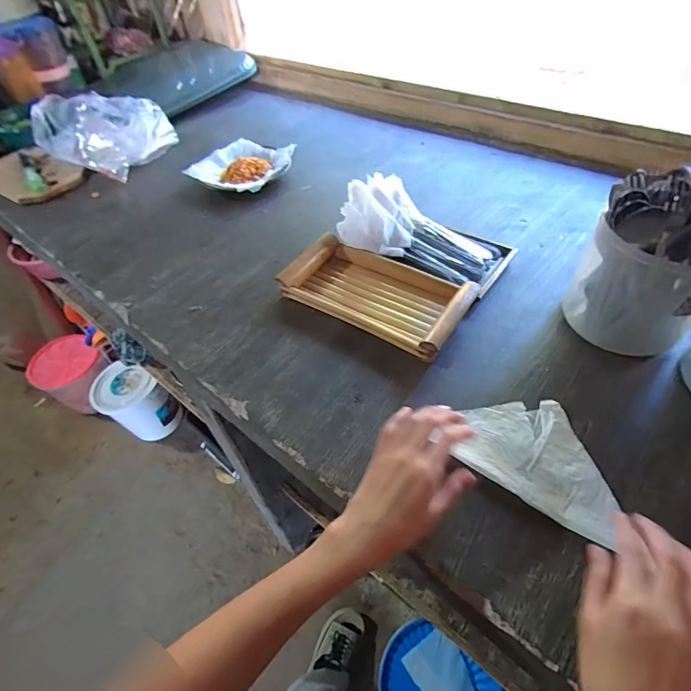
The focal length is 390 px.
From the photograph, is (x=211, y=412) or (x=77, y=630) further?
(x=77, y=630)

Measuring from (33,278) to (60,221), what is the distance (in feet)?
3.105

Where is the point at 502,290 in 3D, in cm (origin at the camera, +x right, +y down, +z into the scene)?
(22.2, -7.8, 55.9)

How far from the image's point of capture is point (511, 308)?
534mm

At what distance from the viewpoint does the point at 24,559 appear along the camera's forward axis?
1.318 meters

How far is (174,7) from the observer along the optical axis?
1350 millimetres

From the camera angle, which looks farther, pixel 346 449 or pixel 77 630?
pixel 77 630

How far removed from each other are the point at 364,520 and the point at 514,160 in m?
0.775

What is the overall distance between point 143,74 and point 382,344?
1.427 metres

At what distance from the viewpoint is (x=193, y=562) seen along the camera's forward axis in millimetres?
1299

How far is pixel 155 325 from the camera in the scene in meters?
0.552

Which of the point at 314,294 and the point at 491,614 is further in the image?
the point at 314,294

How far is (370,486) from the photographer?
1.113 feet

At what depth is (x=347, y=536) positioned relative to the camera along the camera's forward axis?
31.1cm

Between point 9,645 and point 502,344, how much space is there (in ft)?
5.657

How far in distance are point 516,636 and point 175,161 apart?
104.3 centimetres

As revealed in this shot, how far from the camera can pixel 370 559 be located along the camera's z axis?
308 mm

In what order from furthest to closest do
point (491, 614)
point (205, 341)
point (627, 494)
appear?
point (205, 341), point (627, 494), point (491, 614)

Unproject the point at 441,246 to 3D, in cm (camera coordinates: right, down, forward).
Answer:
(14.3, -14.7, 58.8)

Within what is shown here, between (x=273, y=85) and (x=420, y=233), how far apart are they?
89.0 cm

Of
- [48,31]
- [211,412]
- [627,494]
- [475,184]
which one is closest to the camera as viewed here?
[627,494]

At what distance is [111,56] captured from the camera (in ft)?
3.972

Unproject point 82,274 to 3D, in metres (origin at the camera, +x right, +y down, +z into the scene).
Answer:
(-0.432, -0.117, 0.647)
